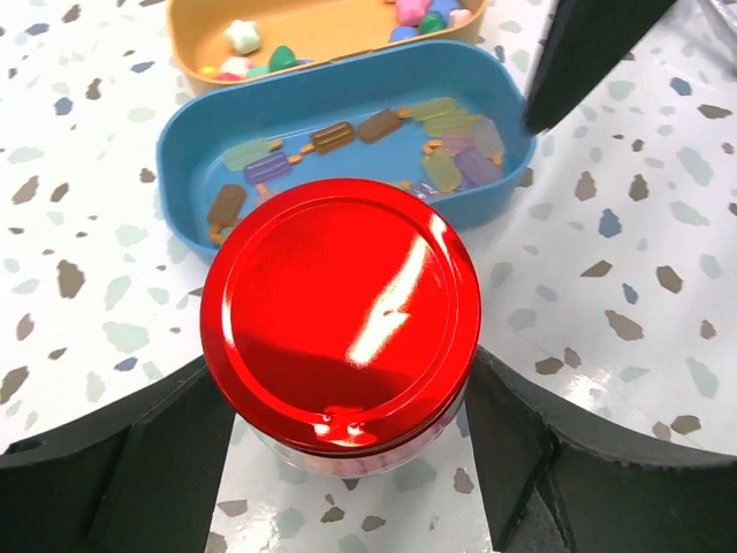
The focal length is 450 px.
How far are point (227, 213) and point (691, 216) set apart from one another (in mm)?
262

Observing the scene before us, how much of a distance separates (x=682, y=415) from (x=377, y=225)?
0.647 ft

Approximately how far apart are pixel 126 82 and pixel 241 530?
28.7 cm

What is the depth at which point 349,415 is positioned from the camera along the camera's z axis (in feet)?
0.289

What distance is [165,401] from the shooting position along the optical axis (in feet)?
0.311

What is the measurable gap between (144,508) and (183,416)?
0.069 feet

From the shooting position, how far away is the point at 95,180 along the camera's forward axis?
0.887 ft

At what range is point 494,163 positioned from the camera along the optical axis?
0.255 meters

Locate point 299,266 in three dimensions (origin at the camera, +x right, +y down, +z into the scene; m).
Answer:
(-0.017, -0.003, 0.100)

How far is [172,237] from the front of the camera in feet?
0.834

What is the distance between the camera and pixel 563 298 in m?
0.236

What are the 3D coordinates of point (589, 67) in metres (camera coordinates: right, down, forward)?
(0.062, -0.062, 0.129)

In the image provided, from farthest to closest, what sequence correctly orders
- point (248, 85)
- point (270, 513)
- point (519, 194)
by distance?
1. point (519, 194)
2. point (248, 85)
3. point (270, 513)

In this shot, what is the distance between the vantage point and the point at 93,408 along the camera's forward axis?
219 mm

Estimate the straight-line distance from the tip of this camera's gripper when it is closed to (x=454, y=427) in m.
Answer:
0.090

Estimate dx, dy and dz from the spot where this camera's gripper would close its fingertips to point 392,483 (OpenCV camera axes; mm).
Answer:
(16, 68, 55)

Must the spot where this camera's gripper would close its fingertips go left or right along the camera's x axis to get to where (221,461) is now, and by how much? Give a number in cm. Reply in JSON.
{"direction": "left", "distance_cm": 3.5}

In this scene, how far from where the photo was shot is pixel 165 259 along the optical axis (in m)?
0.249

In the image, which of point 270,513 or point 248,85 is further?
point 248,85

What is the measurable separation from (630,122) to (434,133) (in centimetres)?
12.5

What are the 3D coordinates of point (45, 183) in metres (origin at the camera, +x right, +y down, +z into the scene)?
(-0.201, -0.059, 0.270)

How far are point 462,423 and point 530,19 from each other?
28.3 cm

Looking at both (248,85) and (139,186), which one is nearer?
(248,85)

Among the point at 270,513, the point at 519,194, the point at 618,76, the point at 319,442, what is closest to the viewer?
the point at 319,442

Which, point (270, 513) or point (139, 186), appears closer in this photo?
point (270, 513)

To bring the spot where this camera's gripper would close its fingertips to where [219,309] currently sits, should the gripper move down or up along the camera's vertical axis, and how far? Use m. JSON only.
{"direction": "up", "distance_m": 0.018}

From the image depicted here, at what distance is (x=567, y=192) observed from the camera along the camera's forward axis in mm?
260
